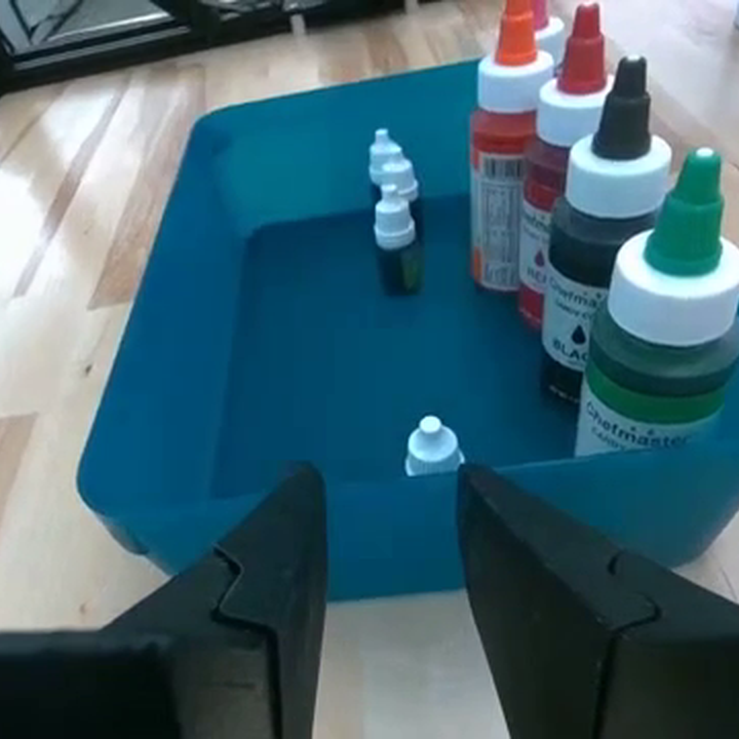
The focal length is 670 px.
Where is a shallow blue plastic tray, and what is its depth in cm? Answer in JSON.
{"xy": [282, 366], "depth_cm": 29.8}
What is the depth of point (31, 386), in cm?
31.8
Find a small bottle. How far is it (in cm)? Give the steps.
Location: (397, 232)
Endpoints: (393, 185), (403, 295)
Size in pixels = √((403 − 393)² + (295 − 185)²) = 110 px
Actual size ≈ 5.1 cm
Depth = focal length × actual size ÷ size in pixels = 670 × 5.1 ÷ 110 = 31.1 cm
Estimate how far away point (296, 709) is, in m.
0.073
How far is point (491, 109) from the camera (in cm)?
24.9
